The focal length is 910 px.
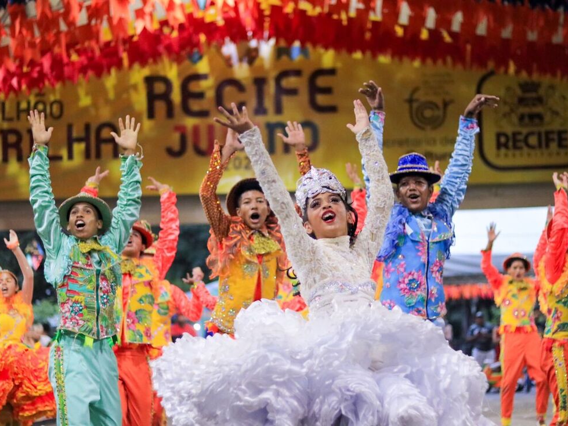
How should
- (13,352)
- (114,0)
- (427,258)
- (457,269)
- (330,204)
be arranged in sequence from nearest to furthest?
1. (330,204)
2. (427,258)
3. (13,352)
4. (114,0)
5. (457,269)

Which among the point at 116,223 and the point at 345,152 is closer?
the point at 116,223

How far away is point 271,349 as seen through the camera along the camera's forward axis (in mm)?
2984

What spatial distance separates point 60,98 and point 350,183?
2958 mm

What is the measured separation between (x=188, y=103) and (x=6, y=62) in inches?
69.7

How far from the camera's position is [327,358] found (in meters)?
2.97

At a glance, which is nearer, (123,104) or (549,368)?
(549,368)

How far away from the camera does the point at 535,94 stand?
342 inches

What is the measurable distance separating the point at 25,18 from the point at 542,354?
543 cm

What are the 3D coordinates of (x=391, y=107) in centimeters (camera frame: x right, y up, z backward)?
(102, 100, -863)

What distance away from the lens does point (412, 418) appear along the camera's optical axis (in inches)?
111

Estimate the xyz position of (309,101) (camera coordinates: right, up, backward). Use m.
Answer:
(0.24, 1.06, -8.68)

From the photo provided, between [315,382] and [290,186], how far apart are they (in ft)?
18.7

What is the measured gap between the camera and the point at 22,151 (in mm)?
8980

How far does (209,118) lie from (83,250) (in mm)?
4096

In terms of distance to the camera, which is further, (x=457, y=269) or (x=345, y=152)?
(x=457, y=269)

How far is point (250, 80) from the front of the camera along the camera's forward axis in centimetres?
876

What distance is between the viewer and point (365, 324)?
3.04m

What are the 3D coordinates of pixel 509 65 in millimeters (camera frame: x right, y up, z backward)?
(2151, 1406, -8714)

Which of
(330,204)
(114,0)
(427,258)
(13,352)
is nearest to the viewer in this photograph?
(330,204)

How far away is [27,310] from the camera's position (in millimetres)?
7353

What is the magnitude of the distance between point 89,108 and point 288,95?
1.95m

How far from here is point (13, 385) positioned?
246 inches
